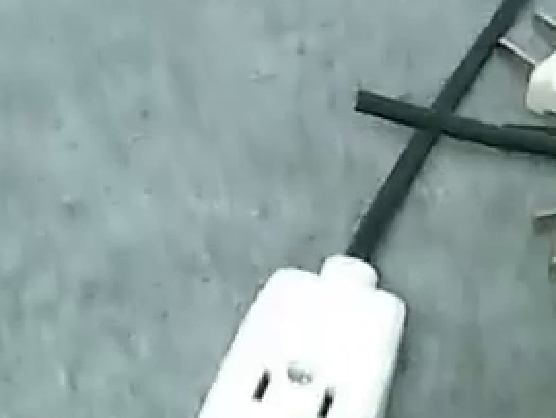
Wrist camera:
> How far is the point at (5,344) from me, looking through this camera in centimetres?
~19.7 centimeters
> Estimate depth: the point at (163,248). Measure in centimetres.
~20.9 centimeters
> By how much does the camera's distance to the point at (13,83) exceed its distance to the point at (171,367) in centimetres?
~4.9 centimeters
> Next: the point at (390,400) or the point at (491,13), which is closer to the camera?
The point at (390,400)
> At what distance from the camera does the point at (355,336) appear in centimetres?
~17.0 centimeters
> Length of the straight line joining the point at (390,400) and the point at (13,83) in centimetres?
~12.6 centimeters
